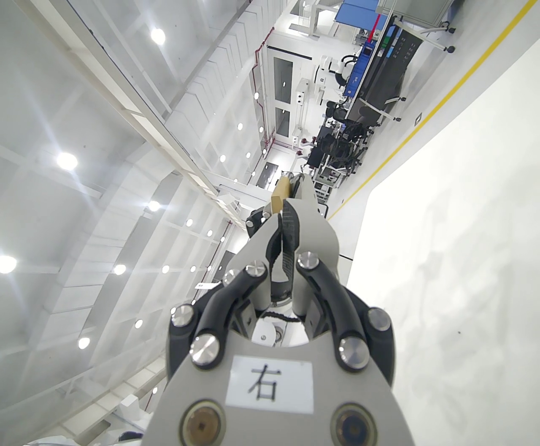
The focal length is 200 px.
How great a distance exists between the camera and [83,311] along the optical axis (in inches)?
134.00

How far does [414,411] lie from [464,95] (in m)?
2.088

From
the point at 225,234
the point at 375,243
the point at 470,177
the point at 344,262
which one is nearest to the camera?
the point at 470,177

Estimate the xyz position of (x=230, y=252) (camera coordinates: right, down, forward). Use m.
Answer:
(-1.424, 1.453, 7.056)

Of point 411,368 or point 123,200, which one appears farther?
point 123,200

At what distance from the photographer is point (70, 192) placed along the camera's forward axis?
2.954 metres

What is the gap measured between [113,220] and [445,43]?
17.544ft

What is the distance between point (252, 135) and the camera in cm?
728.9

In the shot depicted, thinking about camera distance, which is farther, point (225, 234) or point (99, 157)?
point (225, 234)

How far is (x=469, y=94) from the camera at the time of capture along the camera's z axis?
1.355 metres

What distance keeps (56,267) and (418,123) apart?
5.482 m

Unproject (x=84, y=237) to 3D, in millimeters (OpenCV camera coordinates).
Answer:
(-3170, 447, 3201)

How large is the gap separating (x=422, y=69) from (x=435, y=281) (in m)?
3.333

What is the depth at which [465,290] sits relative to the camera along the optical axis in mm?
215

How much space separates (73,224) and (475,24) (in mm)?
5536

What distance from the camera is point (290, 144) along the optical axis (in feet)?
24.045

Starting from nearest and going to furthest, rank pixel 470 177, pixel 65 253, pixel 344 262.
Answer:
pixel 470 177, pixel 344 262, pixel 65 253

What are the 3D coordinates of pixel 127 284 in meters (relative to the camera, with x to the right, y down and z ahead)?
(-3.148, 1.617, 4.221)

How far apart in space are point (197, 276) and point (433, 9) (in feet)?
25.090

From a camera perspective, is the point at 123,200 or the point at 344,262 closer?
the point at 344,262

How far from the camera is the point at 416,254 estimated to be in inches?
12.84

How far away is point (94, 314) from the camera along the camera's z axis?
12.299 feet

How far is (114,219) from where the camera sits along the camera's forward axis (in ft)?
11.615
